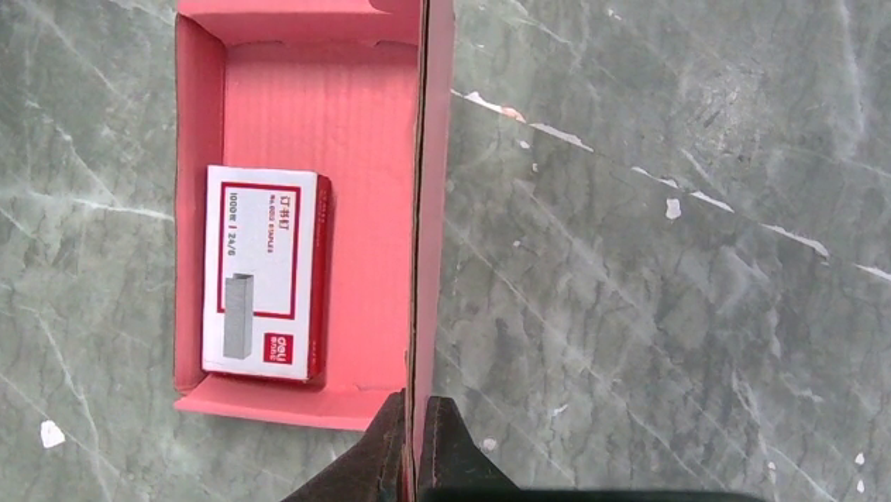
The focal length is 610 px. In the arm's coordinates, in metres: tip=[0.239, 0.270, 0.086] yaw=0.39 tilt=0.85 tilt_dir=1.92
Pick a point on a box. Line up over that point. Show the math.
Box: at (264, 203)
Spot straight below the gripper: (422, 381)
Error right in the picture ≈ -0.052 m
Error up in the picture ≈ 0.060 m
Picture right, in the arm's axes = (cos(yaw), sin(yaw)) = (cos(0.39), sin(0.39)) = (0.925, 0.380)
Picture up, in the arm's axes = (-sin(yaw), cos(yaw)) = (-0.380, 0.925)
Move = error right · picture right + error up · picture up = -0.052 · (0.925, 0.380) + 0.060 · (-0.380, 0.925) = (-0.071, 0.036) m
New position = tip + move = (0.239, 0.270) + (-0.071, 0.036) = (0.168, 0.306) m
Length of the move = √((-0.071)² + 0.036²) = 0.080 m
Lined up before the move (within 0.02 m)? 0.080 ≥ 0.02, so no
